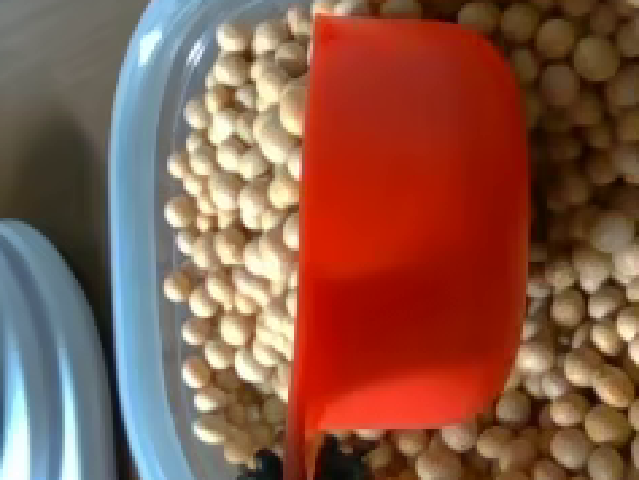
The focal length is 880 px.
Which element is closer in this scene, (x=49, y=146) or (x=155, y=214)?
(x=155, y=214)

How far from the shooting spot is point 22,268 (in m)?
0.335

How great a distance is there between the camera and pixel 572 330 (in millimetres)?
144

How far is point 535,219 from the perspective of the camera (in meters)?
0.141

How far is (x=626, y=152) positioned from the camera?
129 mm

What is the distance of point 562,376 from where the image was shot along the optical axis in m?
0.145

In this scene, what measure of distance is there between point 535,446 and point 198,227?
7.6 cm

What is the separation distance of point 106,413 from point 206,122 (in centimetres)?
18.4

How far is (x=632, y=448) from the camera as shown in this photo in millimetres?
134

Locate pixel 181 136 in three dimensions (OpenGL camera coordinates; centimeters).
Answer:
(-2.8, 2.1, -17.5)

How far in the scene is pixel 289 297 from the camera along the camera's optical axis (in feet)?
0.534

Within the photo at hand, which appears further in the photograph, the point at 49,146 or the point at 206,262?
the point at 49,146

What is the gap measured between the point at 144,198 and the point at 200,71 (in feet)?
0.092

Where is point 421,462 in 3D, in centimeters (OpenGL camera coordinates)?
(1.8, -3.9, -15.7)

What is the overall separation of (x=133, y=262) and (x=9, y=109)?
0.258m

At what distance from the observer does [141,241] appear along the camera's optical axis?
177 mm

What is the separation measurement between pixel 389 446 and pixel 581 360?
0.039 m

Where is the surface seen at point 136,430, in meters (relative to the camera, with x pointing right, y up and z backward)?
(-0.037, -0.038, -0.173)

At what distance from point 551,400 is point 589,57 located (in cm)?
5.7

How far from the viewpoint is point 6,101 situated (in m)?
0.405
